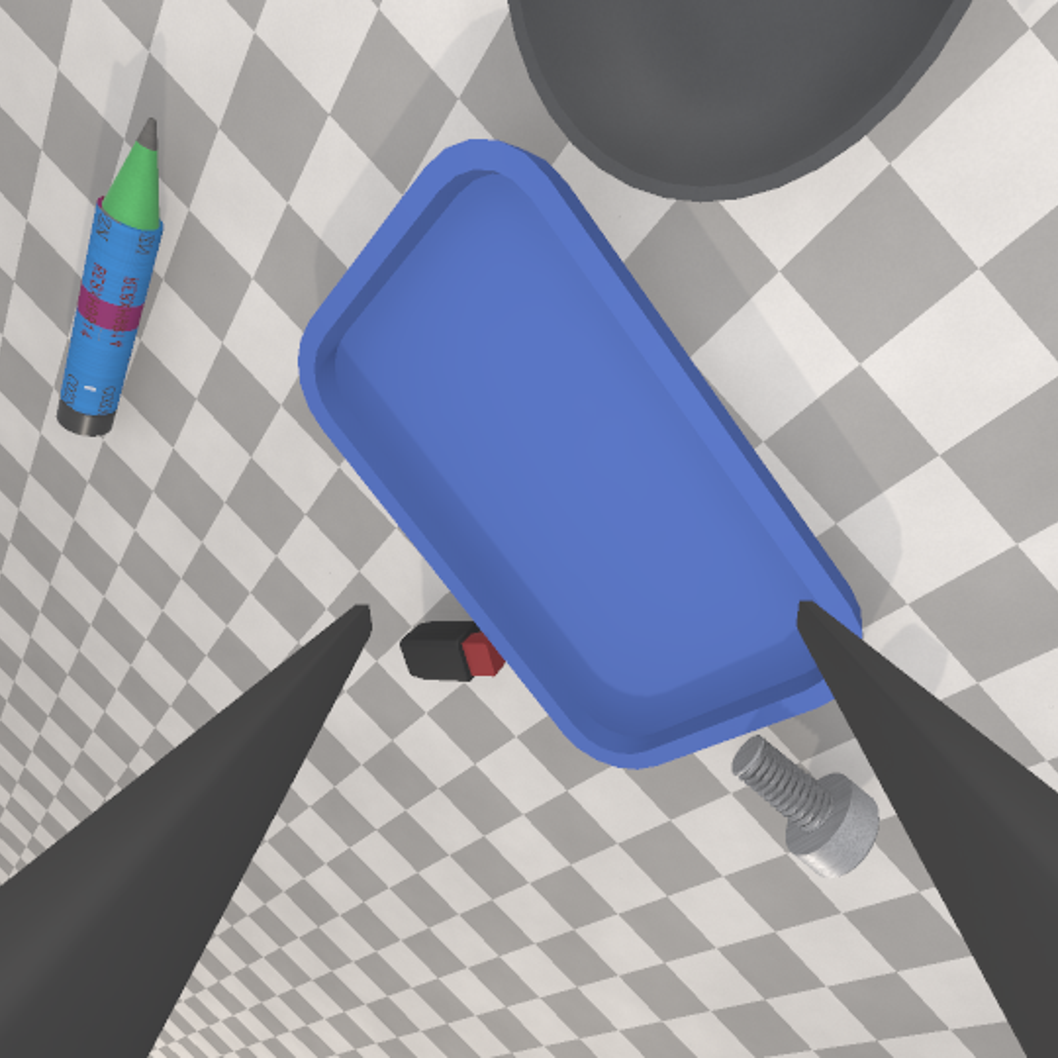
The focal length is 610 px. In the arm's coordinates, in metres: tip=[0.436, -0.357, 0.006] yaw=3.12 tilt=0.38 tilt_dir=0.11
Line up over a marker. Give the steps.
Marker: at (112, 290)
Going straight down, the gripper lands at: (663, 510)
Error right in the picture ≈ -0.205 m
Error up in the picture ≈ 0.061 m
Picture right, in the arm's axes = (cos(yaw), sin(yaw)) = (cos(3.12), sin(3.12)) = (-1.000, 0.022)
Picture up, in the arm's axes = (-sin(yaw), cos(yaw)) = (-0.022, -1.000)
Move = error right × picture right + error up × picture up = -0.205 × (-1.000, 0.022) + 0.061 × (-0.022, -1.000) = (0.204, -0.066) m
Goal = tip + move = (0.436, -0.357) + (0.204, -0.066) = (0.640, -0.423) m
Distance to move = √(0.204² + (-0.066)²) = 0.214 m
Lined up before moving (within 0.02 m)? 0.214 ≥ 0.02, so no
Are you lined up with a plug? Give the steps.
Plug: at (449, 651)
Going straight down, the gripper lands at: (663, 510)
Error right in the picture ≈ -0.076 m
Error up in the picture ≈ -0.063 m
Picture right, in the arm's axes = (cos(yaw), sin(yaw)) = (cos(3.12), sin(3.12)) = (-1.000, 0.022)
Picture up, in the arm's axes = (-sin(yaw), cos(yaw)) = (-0.022, -1.000)
Move = error right × picture right + error up × picture up = -0.076 × (-1.000, 0.022) + (-0.063) × (-0.022, -1.000) = (0.077, 0.061) m
Goal = tip + move = (0.436, -0.357) + (0.077, 0.061) = (0.513, -0.296) m
Distance to move = √(0.077² + 0.061²) = 0.098 m
Lined up (within 0.02 m)? 0.098 ≥ 0.02, so no
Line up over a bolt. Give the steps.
Bolt: at (816, 810)
Going straight down, the gripper lands at: (663, 510)
Error right in the picture ≈ 0.059 m
Error up in the picture ≈ -0.087 m
Picture right, in the arm's axes = (cos(yaw), sin(yaw)) = (cos(3.12), sin(3.12)) = (-1.000, 0.022)
Picture up, in the arm's axes = (-sin(yaw), cos(yaw)) = (-0.022, -1.000)
Move = error right × picture right + error up × picture up = 0.059 × (-1.000, 0.022) + (-0.087) × (-0.022, -1.000) = (-0.057, 0.088) m
Goal = tip + move = (0.436, -0.357) + (-0.057, 0.088) = (0.379, -0.269) m
Distance to move = √((-0.057)² + 0.088²) = 0.105 m
Lined up before moving (within 0.02 m)? 0.105 ≥ 0.02, so no
